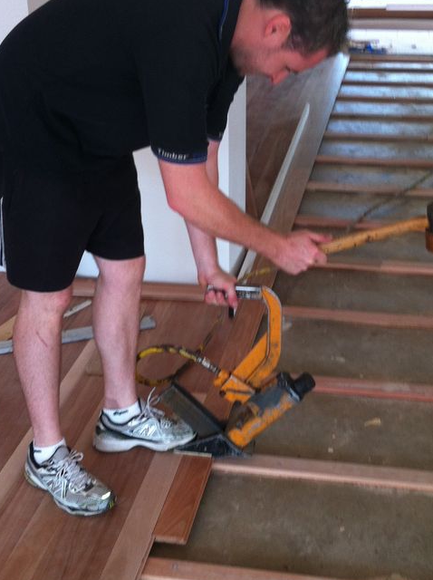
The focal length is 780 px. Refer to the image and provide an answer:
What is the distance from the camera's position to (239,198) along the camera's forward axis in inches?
122

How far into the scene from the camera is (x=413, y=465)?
2.02 meters

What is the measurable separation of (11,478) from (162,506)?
1.33 feet

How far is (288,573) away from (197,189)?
840 millimetres

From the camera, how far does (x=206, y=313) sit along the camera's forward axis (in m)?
2.82

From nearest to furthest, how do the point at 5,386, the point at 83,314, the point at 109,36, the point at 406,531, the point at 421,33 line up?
the point at 109,36 < the point at 406,531 < the point at 5,386 < the point at 83,314 < the point at 421,33

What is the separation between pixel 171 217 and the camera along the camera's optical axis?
294 centimetres

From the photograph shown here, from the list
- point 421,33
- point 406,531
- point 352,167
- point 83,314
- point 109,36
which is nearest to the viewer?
point 109,36

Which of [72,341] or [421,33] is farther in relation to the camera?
[421,33]

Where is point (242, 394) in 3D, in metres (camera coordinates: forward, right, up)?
(1.93, 0.06, -0.26)

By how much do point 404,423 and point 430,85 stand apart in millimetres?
3664

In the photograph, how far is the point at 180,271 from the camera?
3.04m

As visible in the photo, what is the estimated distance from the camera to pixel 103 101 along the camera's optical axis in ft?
5.13

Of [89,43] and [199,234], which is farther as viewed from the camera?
[199,234]

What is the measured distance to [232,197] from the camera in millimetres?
2986

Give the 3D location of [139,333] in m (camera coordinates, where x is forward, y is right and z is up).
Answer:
(2.70, -0.26, -0.15)

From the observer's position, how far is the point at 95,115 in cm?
158

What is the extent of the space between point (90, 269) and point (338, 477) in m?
1.54

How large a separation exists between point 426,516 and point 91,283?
1.67m

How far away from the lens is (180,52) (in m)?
1.39

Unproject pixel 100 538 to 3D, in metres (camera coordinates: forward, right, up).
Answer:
(1.75, -0.26, -0.56)

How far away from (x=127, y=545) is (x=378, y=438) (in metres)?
0.78

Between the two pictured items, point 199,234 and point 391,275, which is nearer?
point 199,234
